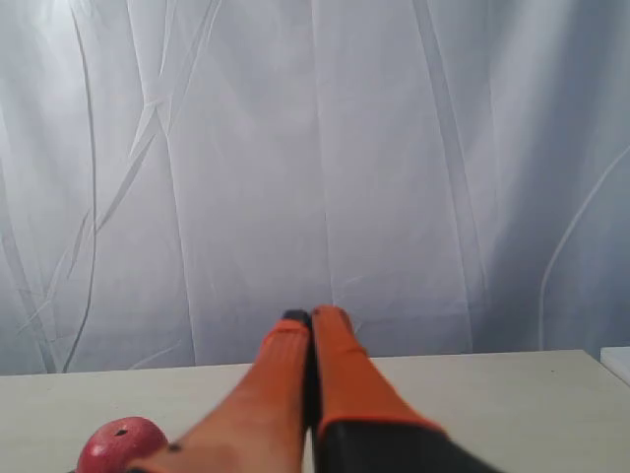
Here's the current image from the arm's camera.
**does the red ball at (119,444) fall within 54 cm of gripper tips
A. No
B. Yes**
B.

